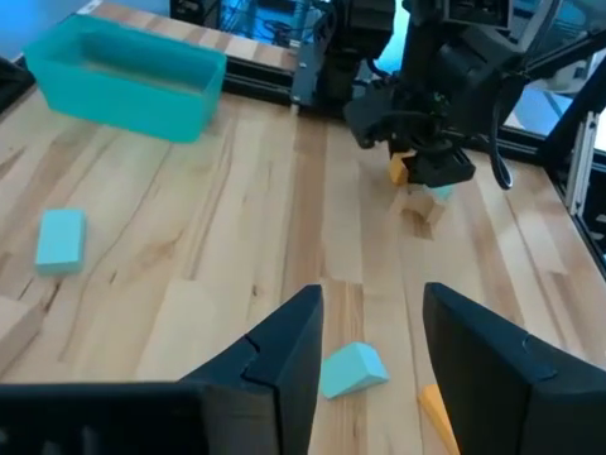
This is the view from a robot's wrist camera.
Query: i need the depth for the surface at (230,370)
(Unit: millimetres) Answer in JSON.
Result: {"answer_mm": 63}
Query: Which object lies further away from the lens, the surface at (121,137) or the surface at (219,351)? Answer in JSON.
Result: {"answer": "surface at (121,137)"}
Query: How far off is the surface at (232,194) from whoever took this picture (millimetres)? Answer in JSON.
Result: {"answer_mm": 454}
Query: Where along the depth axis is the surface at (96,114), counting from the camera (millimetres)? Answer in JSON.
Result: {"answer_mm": 482}
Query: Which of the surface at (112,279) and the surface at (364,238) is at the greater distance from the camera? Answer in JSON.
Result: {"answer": "surface at (364,238)"}
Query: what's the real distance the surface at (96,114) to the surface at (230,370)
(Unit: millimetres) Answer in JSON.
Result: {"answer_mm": 497}
